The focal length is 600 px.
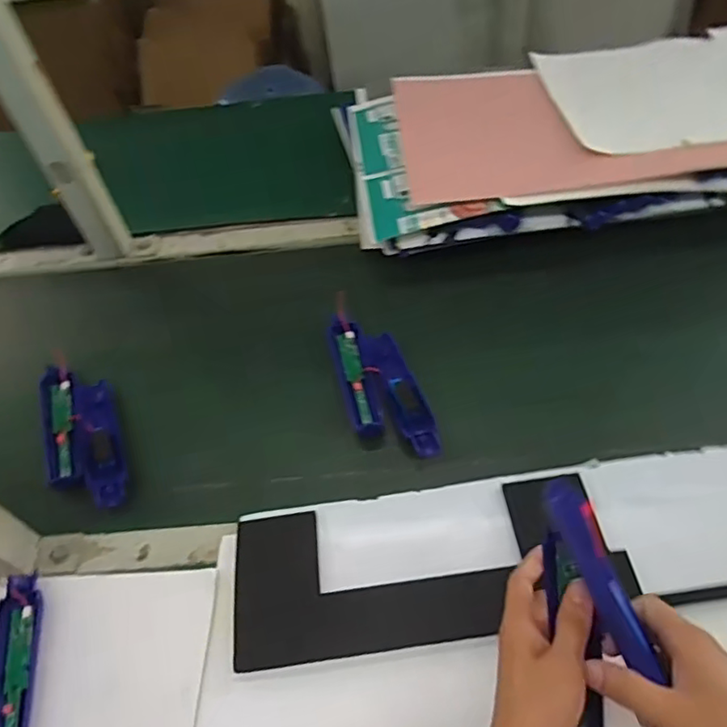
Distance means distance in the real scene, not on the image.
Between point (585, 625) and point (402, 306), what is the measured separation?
2.229 feet

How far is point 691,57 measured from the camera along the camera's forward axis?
0.905 meters

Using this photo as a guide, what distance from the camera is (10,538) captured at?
1.775 ft

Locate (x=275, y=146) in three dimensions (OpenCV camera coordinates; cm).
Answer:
(-15.7, -38.6, 108.2)

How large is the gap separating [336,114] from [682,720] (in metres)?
0.929

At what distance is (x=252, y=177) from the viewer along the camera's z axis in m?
1.060

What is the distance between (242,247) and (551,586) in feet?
2.081

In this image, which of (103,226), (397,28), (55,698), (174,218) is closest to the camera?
(55,698)

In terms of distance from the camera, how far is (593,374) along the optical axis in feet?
2.972

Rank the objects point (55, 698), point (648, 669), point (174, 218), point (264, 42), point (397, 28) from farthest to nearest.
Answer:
point (264, 42) → point (397, 28) → point (174, 218) → point (55, 698) → point (648, 669)

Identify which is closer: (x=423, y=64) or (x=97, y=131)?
(x=97, y=131)

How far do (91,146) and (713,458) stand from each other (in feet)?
3.378

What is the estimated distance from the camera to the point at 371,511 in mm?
564

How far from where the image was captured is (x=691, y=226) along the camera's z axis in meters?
0.868

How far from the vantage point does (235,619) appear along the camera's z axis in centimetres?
51.3

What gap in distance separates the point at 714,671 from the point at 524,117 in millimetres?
757

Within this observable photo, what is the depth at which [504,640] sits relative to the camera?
407 mm

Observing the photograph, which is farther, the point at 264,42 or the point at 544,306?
the point at 264,42

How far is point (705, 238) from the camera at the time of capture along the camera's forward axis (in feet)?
2.871

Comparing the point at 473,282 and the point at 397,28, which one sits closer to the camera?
the point at 473,282

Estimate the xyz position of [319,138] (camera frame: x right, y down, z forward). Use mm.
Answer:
(-77, -398, 1072)

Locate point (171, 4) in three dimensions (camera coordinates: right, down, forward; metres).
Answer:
(-0.657, -1.227, 2.099)

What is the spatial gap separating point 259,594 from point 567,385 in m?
0.608
